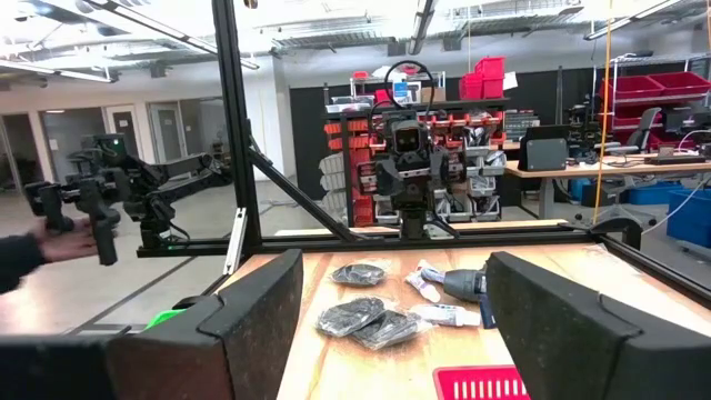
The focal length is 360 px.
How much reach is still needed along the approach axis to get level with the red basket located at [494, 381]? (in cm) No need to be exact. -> Approx. 12 cm
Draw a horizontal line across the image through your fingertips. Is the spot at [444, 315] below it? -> Yes
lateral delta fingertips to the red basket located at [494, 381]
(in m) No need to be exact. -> 0.10 m right
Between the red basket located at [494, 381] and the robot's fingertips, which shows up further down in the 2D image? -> The red basket located at [494, 381]
